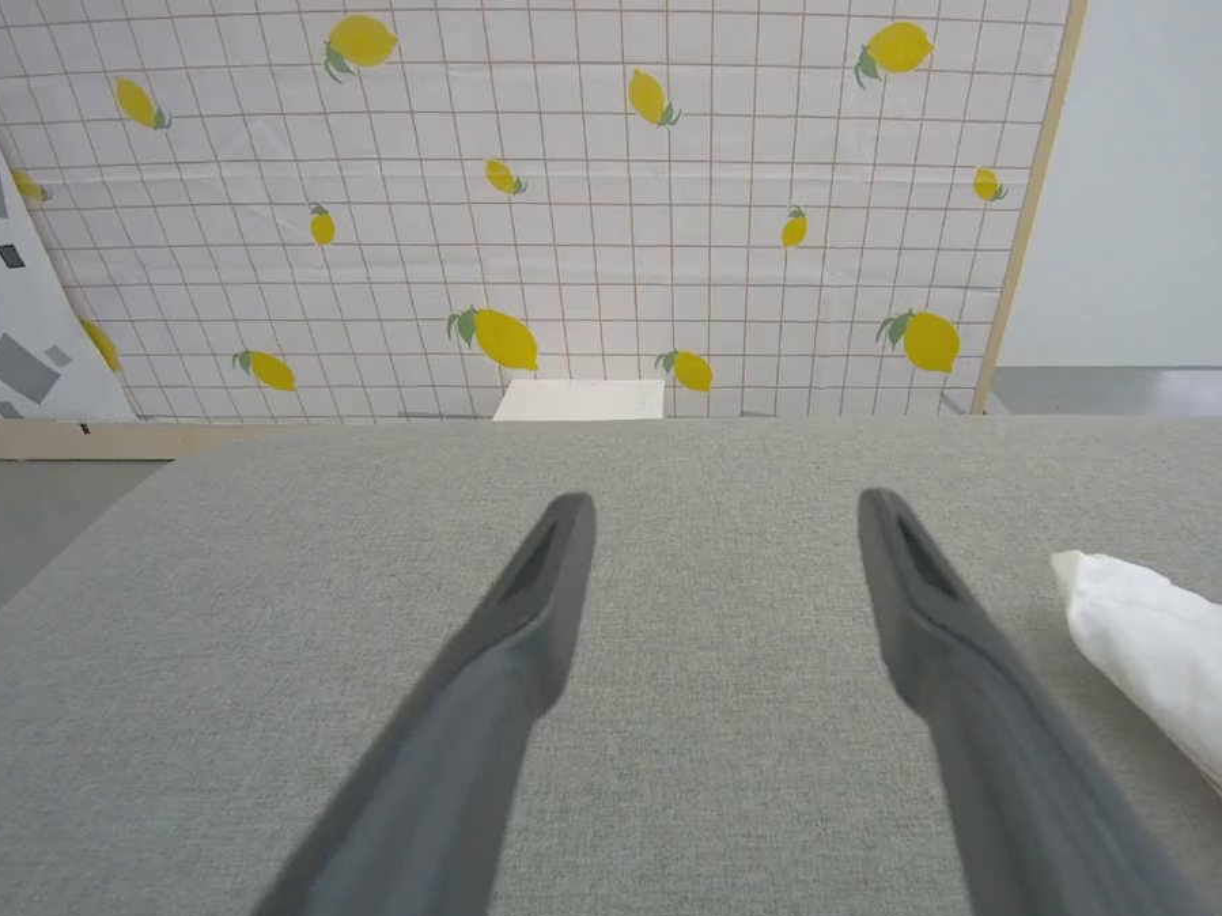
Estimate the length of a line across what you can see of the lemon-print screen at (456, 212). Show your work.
Actual size ≈ 127.2 cm
Edges: (27, 212), (1029, 212)
Apparent size = 1029 − 27 = 1002 px
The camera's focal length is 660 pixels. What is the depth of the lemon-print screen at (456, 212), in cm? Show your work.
Depth = focal length × actual size ÷ apparent size = 660 × 127.2 ÷ 1002 = 83.8 cm
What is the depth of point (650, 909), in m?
0.19
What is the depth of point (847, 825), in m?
0.21
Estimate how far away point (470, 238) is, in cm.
83.7
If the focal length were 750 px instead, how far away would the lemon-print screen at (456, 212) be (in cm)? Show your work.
Depth = focal length × actual size ÷ apparent size = 750 × 127.2 ÷ 1002 = 95.2 cm
